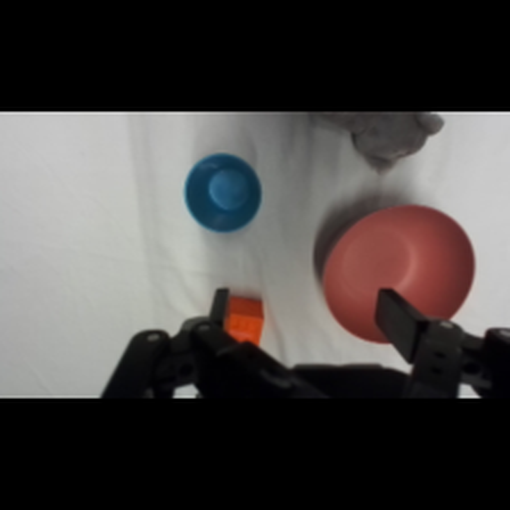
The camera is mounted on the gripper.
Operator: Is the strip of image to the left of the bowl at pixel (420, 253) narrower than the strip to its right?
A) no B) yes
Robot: A
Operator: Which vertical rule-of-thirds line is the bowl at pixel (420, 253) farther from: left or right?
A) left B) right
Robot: A
